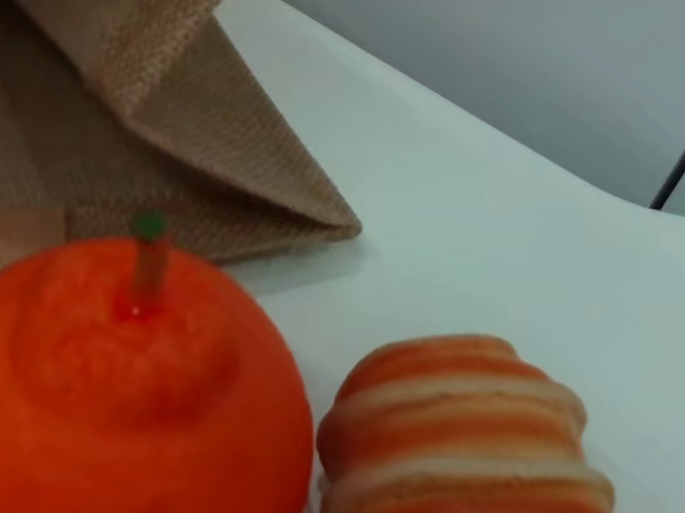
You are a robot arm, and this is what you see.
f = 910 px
The photo places point (x=590, y=239) at a depth of thirty-four centimetres.
Point (x=354, y=63) sits thirty-eight centimetres from the camera.
From where the picture was taken, point (x=420, y=223) is about thirty-two centimetres away.
The depth of point (x=384, y=154) is thirty-four centimetres.
Along the camera's viewing axis, point (x=630, y=161) is thirty-eight centimetres out.
In the real scene, point (x=354, y=63) and point (x=357, y=2) are separated by five centimetres, point to point.
The distance from the camera to point (x=464, y=176) is thirty-four centimetres.
